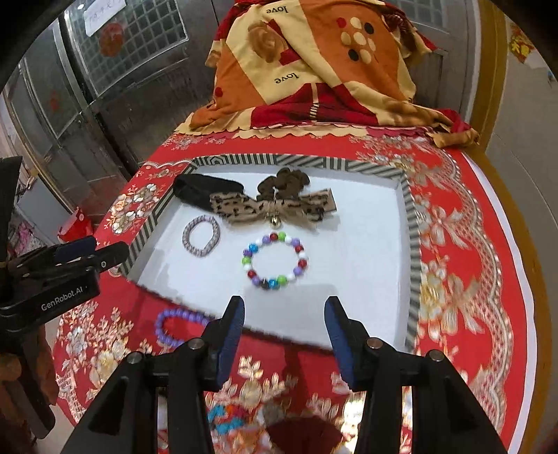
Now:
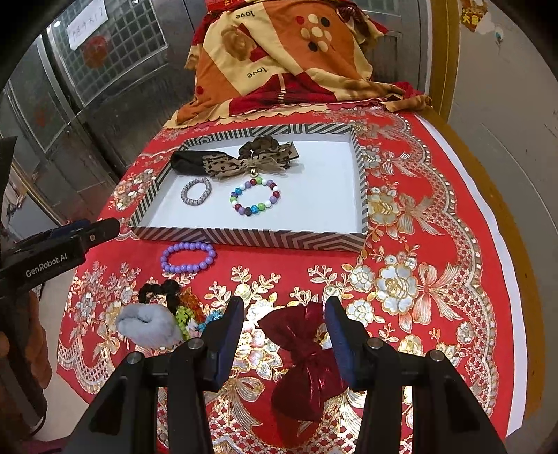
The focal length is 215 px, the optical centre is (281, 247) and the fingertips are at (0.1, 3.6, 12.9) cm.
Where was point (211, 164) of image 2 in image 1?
[221, 205]
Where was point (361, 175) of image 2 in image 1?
[413, 245]
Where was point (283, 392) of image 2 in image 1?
out of view
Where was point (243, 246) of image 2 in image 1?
[256, 332]
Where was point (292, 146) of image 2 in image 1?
[329, 195]
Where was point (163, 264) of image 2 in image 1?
[158, 330]
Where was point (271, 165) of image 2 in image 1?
[299, 216]
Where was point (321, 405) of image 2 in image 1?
out of view
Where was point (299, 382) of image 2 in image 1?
out of view
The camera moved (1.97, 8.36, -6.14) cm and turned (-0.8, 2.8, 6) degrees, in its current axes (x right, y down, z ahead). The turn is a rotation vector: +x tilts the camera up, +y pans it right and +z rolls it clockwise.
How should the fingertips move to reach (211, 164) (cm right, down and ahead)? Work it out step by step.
Same point in image 1: (221, 205)
Lens distortion: too large to triangulate
Estimated depth ≈ 30.6 cm
Right of the camera ≈ -10.9 cm
Down from the camera ≈ -13.0 cm
From the fingertips = (right, down, depth) - fingertips = (-10.9, -13.0, 30.6) - (0.1, 3.6, 12.9) = (-11.0, -16.6, 17.7) cm
Between the fingers? no
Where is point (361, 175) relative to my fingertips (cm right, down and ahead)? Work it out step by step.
Same point in image 1: (413, 245)
Lens distortion: too large to triangulate
Estimated depth ≈ 24.9 cm
Right of the camera ≈ 10.2 cm
Down from the camera ≈ -9.2 cm
From the fingertips = (right, down, depth) - fingertips = (10.2, -9.2, 24.9) - (0.1, 3.6, 12.9) = (10.1, -12.8, 12.0) cm
Between the fingers? no
